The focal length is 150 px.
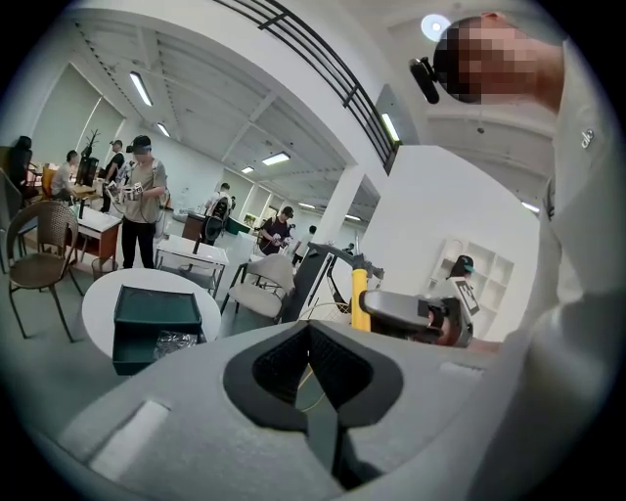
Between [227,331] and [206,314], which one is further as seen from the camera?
[227,331]

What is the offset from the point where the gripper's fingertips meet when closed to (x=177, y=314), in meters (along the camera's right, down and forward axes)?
(-0.386, 0.145, 0.213)

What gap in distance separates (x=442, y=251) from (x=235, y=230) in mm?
6689

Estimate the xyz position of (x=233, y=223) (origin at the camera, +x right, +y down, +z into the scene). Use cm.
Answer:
(-318.7, -98.7, 589.1)

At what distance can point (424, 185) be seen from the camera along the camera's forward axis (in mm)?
2077

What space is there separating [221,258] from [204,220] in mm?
1745

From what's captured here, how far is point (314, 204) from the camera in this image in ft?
17.369

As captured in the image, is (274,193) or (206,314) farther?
(274,193)

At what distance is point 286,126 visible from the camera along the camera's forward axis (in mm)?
2143

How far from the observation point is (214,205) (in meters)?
2.524

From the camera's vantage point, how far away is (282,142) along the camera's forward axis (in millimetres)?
2676

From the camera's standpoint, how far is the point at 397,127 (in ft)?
8.705

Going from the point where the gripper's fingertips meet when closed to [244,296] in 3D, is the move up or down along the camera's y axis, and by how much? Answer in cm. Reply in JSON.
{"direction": "down", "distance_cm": 35.2}

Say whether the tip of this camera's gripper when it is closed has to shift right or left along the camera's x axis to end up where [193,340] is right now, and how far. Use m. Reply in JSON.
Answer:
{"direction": "left", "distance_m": 0.344}

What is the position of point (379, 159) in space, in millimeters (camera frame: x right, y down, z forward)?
(1426, -1758, 2535)

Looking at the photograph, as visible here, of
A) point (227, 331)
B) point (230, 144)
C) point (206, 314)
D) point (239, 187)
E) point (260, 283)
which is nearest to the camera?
point (206, 314)

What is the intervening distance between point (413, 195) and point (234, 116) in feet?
12.139

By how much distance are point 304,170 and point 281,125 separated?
1.630 metres

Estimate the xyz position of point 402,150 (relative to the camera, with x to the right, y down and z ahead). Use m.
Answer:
(2.076, -2.120, 2.570)

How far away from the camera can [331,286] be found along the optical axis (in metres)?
1.302

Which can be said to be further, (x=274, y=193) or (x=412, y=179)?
(x=274, y=193)

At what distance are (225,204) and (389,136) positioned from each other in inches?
148.85

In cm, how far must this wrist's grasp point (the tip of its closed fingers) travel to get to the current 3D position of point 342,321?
143.0

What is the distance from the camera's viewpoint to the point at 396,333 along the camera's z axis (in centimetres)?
14.4

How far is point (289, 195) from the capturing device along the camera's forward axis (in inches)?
218.53

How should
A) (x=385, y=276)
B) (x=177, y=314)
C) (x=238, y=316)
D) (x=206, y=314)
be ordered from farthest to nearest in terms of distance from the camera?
(x=385, y=276)
(x=238, y=316)
(x=206, y=314)
(x=177, y=314)

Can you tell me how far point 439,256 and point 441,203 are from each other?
88.8cm
